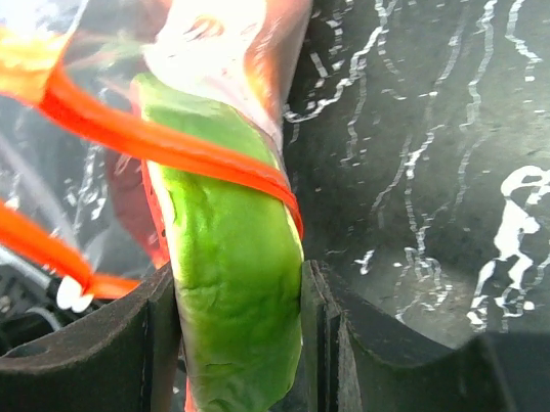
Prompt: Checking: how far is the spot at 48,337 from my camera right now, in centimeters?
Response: It's 8.1 centimeters away.

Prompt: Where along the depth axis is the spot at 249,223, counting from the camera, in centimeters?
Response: I'd say 12.9 centimeters.

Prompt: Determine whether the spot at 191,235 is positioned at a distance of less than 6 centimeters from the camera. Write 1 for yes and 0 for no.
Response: 0

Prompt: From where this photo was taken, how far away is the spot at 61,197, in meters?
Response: Roughly 0.398 meters from the viewpoint.

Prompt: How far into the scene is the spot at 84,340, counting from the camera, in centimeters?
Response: It's roughly 7.8 centimeters from the lens.

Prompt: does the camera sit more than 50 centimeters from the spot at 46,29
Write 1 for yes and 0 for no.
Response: 0

